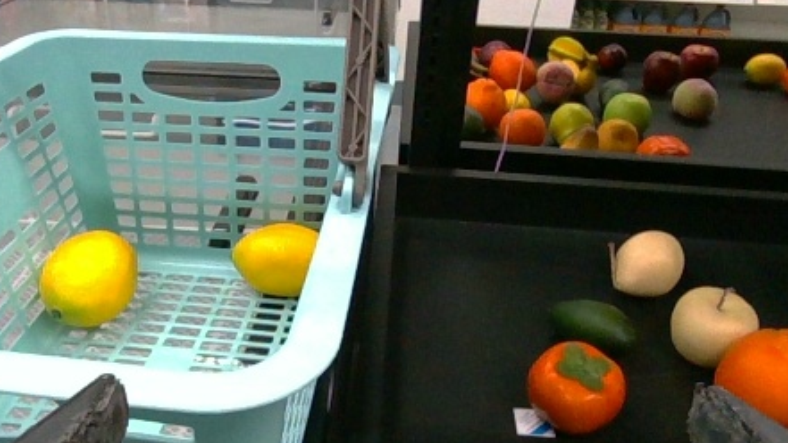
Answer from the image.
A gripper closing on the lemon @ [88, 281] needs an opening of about 0.065 m.
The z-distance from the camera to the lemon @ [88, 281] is 0.491 m.
